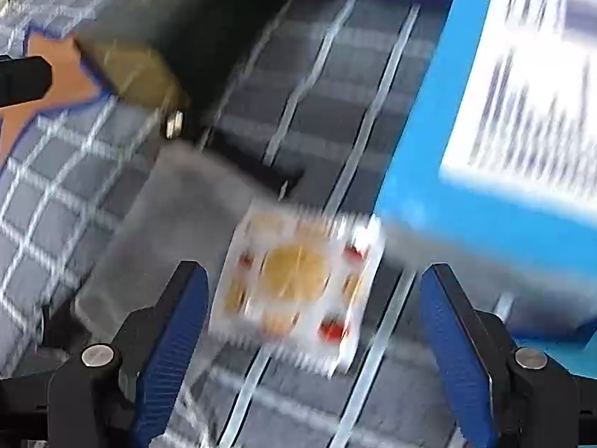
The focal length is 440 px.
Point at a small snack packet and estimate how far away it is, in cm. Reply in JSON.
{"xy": [298, 286], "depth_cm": 17.0}
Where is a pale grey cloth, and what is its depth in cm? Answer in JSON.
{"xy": [163, 230], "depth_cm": 21.0}
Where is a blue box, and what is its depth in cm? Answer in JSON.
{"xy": [526, 116], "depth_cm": 13.8}
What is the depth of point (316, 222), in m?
0.180
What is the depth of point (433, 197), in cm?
13.3
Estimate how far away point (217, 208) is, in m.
0.212
